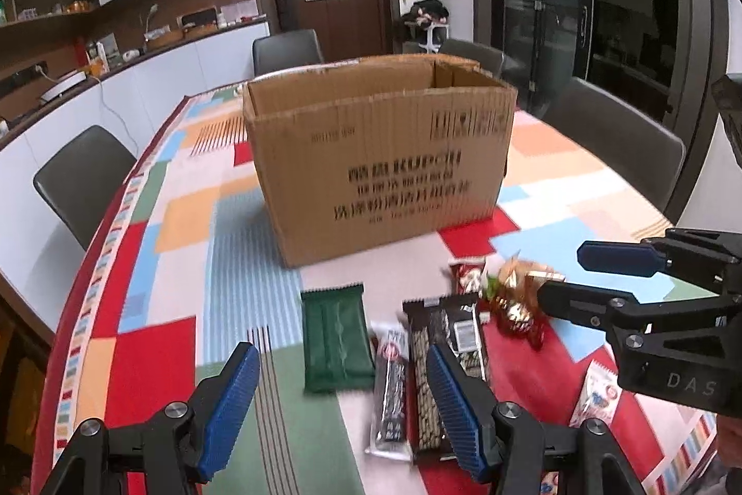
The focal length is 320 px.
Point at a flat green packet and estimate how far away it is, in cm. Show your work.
Pixel: (336, 344)
Endpoints: (303, 343), (368, 336)
Size in pixels = sqrt((368 - 303)**2 + (343 - 336)**2) = 65 px
Real size ~ 5.0 cm
Distance = focal length * real size / size in pixels = 320 * 5.0 / 65 = 24.6 cm
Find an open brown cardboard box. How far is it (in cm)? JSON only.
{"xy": [378, 168], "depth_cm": 24.7}
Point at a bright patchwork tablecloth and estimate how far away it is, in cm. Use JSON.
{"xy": [179, 234], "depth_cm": 37.0}
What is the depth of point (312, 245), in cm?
28.9
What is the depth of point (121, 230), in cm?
39.2
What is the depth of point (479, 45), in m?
0.729
